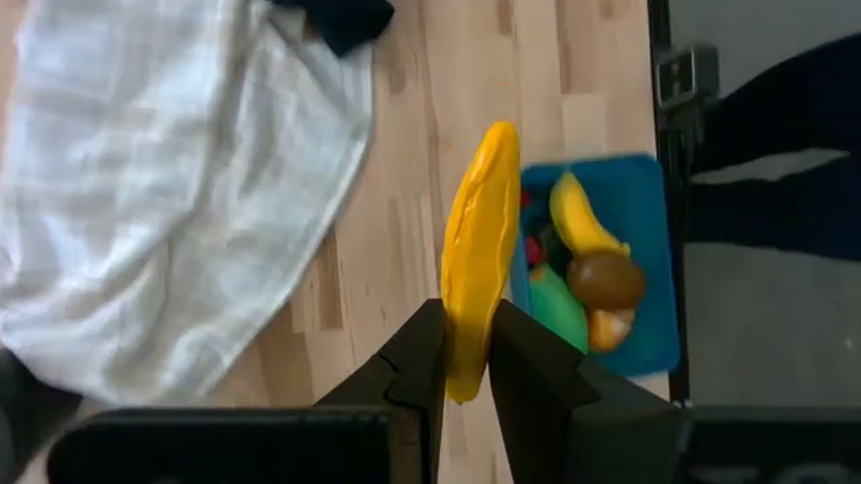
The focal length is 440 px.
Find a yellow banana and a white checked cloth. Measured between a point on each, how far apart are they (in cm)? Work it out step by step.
Yellow banana: pixel (584, 234), depth ≈ 38.5 cm
White checked cloth: pixel (190, 121), depth ≈ 35.7 cm
Difference in the image plane ≈ 34.7 cm
Depth difference = 38.5 - 35.7 = 2.8 cm
Distance = sqrt(difference in the image plane^2 + depth difference^2) = sqrt(34.7^2 + 2.8^2) = 34.8 cm
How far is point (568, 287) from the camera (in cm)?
37.9
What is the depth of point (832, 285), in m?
1.415
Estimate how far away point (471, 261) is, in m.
0.094
